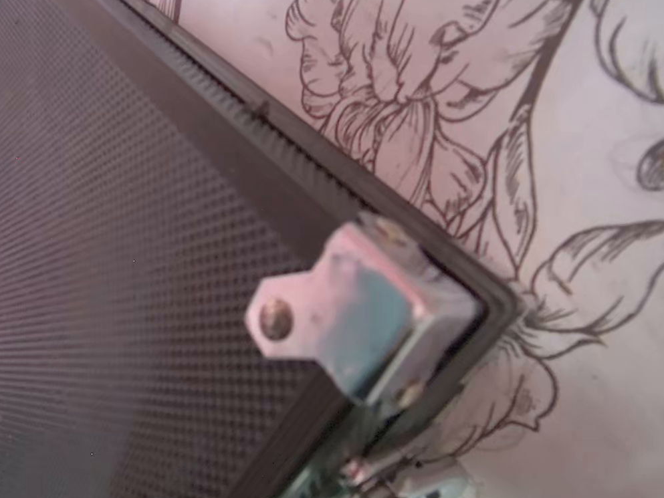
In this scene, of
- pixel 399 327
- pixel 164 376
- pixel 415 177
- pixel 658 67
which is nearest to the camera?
pixel 399 327

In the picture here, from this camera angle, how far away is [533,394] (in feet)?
0.347

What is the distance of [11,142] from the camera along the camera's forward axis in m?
0.133

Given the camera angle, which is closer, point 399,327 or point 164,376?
point 399,327

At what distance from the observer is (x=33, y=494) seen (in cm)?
10.9

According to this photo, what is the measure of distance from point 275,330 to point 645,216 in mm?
77

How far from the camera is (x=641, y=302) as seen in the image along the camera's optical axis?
9.8 centimetres

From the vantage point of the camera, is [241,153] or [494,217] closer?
[241,153]

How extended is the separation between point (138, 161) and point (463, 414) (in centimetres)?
9.3

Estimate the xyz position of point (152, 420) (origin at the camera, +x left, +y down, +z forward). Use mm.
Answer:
(36, 32, 82)

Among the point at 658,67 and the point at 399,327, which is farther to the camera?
the point at 658,67

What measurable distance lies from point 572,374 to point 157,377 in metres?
0.085

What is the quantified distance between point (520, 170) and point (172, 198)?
7.7 cm

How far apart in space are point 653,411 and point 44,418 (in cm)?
13.9

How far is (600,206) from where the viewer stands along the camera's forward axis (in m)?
0.104

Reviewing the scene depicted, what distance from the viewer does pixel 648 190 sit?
0.100 meters

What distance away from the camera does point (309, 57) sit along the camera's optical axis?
0.149 metres

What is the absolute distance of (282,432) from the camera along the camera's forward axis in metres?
0.066

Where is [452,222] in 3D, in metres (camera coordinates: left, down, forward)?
(-0.028, -0.006, 0.119)

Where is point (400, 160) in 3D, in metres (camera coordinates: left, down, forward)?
(-0.017, -0.022, 0.128)

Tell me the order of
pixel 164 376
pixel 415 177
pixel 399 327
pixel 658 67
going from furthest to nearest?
pixel 415 177 → pixel 658 67 → pixel 164 376 → pixel 399 327

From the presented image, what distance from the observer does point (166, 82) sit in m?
0.090
